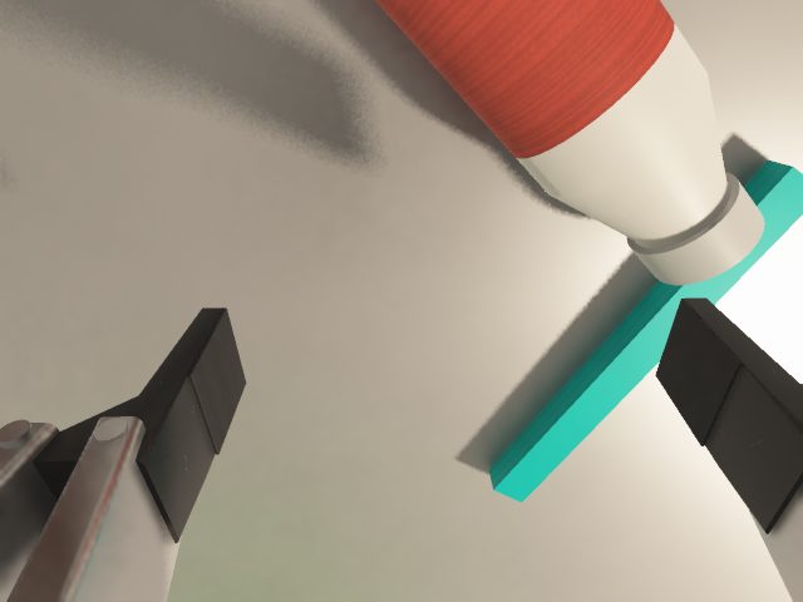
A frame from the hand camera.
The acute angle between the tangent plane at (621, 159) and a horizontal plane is 20°.
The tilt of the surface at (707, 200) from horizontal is 22°.
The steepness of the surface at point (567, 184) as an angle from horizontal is 56°.
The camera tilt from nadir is 26°.
